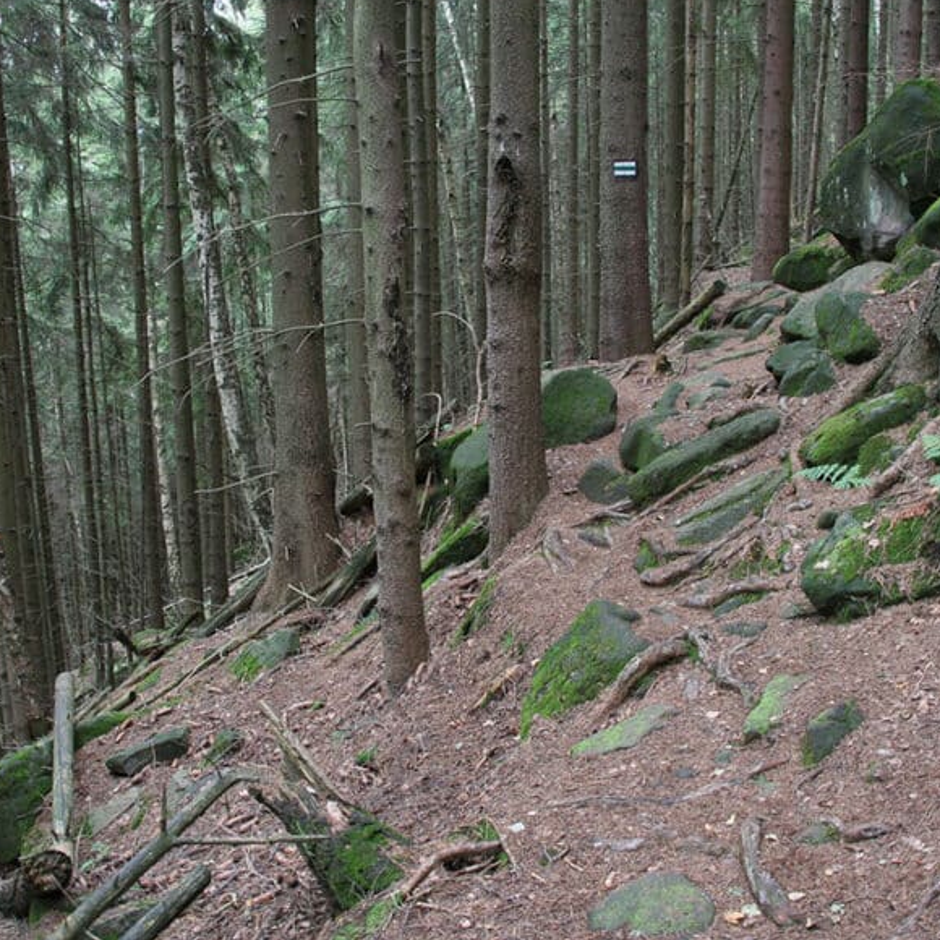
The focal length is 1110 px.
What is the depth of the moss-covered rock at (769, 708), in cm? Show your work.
Opposite edges: (791, 675), (750, 742)
Physical span ≈ 34.5 cm
Span in the image = sqrt((791 - 750)^2 + (742 - 675)^2) = 79 px
Distance = focal length * physical span / span in the image = 1110 * 34.5 / 79 = 484.7 cm
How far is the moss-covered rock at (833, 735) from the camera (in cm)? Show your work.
Opposite edges: (801, 761), (857, 706)
Physical span ≈ 31.7 cm
Span in the image = sqrt((857 - 801)^2 + (761 - 706)^2) = 78 px
Distance = focal length * physical span / span in the image = 1110 * 31.7 / 78 = 451.1 cm
